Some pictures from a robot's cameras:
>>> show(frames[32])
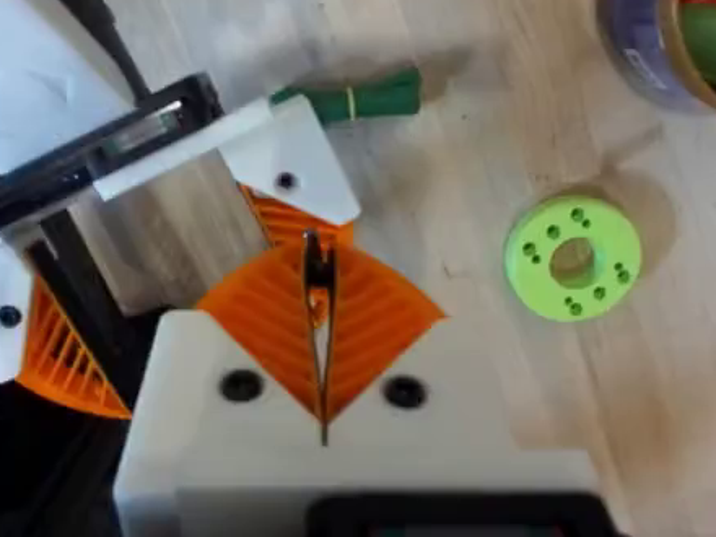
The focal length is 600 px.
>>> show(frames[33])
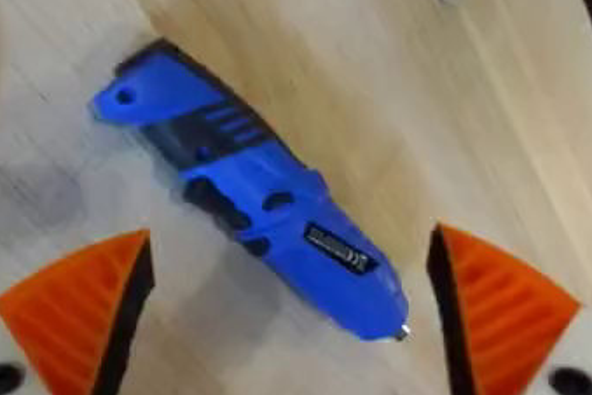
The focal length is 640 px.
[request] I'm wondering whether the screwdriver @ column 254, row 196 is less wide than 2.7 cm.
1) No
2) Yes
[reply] 1
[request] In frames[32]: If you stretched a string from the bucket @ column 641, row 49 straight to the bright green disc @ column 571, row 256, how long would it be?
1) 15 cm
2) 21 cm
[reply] 1
